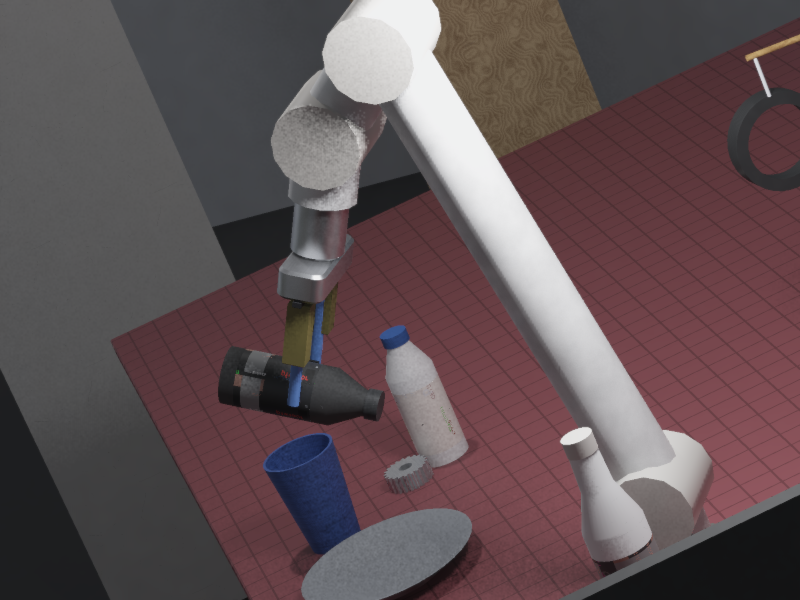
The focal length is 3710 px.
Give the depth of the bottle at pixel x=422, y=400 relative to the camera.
It's roughly 4.01 metres from the lens.
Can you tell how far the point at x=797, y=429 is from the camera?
3.76 metres.
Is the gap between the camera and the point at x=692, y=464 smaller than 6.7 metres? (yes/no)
yes
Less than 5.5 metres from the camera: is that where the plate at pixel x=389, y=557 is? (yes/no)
yes
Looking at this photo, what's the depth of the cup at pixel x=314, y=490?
I'd estimate 3.91 metres.
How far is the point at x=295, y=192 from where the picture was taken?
Approximately 3.46 metres.
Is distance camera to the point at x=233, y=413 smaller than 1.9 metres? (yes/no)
no
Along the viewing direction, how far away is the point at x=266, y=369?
It's roughly 3.54 metres from the lens.
